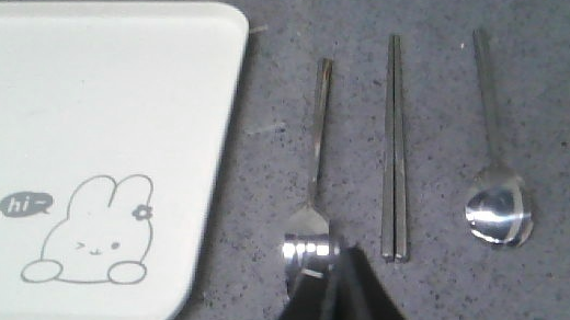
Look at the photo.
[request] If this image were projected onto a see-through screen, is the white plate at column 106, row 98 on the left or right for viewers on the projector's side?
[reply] left
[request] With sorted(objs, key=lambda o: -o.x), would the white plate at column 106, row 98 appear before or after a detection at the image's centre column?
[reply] after
